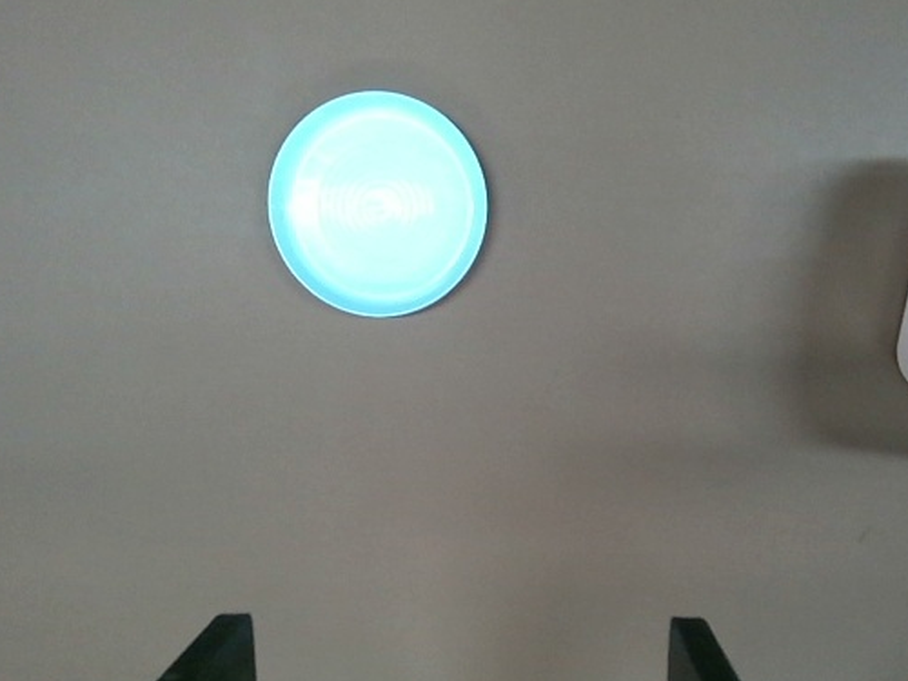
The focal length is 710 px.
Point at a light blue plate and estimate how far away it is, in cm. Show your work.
Position in the image: (376, 182)
Opposite edges: (377, 91), (377, 316)
Apparent span = 316 - 91 = 225 px
Physical span: about 18.5 cm
Distance = focal length * physical span / apparent span = 710 * 18.5 / 225 = 58.4 cm
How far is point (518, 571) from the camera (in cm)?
67.1
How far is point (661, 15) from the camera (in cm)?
57.8
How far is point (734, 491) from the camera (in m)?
0.655
